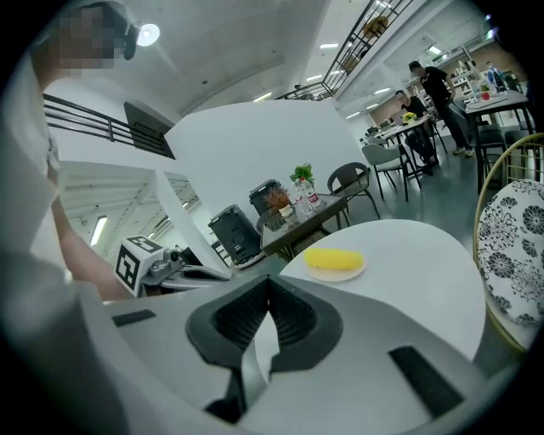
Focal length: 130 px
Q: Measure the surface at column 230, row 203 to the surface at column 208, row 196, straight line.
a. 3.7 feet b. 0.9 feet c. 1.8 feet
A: c.
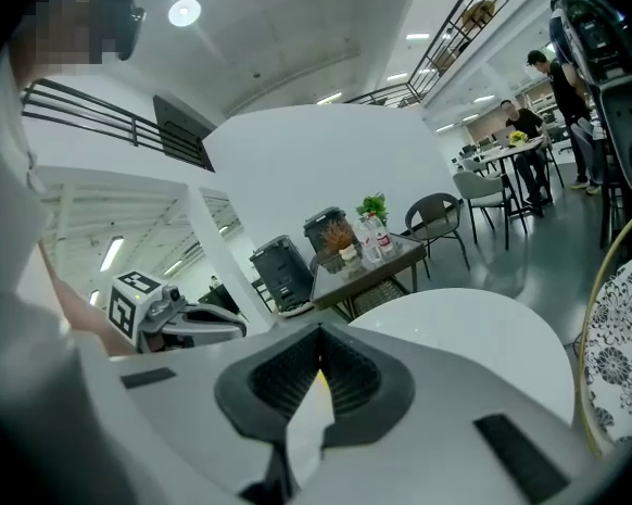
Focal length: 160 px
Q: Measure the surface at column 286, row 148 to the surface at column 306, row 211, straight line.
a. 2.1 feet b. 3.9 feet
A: b.
